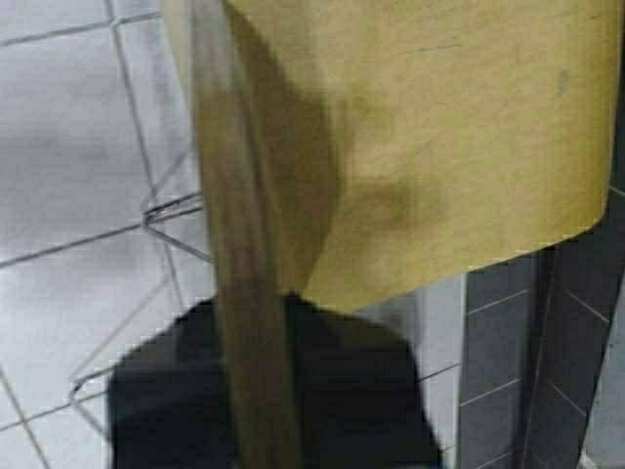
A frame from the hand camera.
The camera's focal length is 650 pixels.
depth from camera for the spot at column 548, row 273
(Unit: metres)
1.272 m
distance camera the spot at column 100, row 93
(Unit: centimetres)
78.6 cm
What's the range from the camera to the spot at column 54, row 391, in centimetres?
91.3 cm
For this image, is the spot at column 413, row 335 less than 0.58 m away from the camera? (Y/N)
N
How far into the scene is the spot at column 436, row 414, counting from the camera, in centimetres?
136.9 cm
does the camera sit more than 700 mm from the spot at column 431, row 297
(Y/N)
Y
